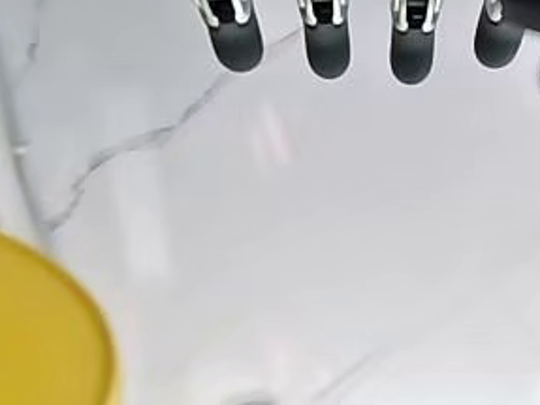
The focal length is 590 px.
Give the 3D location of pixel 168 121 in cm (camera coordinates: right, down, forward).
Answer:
(-8.8, -7.3, 56.1)

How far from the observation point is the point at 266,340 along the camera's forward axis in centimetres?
72.7

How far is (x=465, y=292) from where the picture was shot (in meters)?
0.754

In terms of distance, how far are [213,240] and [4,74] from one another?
23.5 cm

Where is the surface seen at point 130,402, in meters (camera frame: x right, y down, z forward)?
(-0.149, 0.224, 0.734)

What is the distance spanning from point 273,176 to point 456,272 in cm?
28.9

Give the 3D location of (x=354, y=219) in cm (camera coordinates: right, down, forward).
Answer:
(9.4, 2.0, 65.8)

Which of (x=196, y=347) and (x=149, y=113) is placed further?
(x=196, y=347)

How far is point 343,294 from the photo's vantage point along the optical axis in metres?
0.714

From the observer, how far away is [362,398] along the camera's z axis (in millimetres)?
822

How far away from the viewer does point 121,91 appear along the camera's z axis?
0.539 m

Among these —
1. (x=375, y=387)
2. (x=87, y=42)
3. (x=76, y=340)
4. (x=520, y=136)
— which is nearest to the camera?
(x=76, y=340)

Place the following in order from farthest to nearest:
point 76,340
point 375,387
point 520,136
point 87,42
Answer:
point 375,387, point 520,136, point 87,42, point 76,340

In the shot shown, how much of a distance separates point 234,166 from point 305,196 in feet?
0.274

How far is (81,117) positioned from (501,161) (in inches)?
17.16

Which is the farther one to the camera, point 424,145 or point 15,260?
point 424,145

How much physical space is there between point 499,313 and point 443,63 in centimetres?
40.2

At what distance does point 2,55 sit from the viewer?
1.673 feet

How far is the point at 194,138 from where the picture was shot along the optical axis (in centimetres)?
57.4

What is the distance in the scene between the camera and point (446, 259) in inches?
28.23

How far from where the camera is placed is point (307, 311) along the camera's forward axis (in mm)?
717

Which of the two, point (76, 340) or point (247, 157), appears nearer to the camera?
point (76, 340)

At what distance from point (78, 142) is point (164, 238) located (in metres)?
0.126
